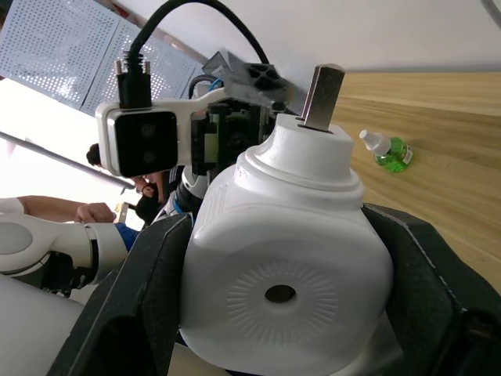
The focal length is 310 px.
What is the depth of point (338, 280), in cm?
7.6
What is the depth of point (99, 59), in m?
1.121
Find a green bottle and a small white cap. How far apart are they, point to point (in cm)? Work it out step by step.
Green bottle: at (394, 154), depth: about 40.5 cm
Small white cap: at (378, 142), depth: about 40.3 cm
Gap in the image plane: about 2.7 cm
Depth gap = 40.5 - 40.3 = 0.2 cm
Straight-line distance = sqrt(gap in the image plane^2 + depth gap^2) = sqrt(2.7^2 + 0.2^2) = 2.7 cm
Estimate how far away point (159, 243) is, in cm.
7.7
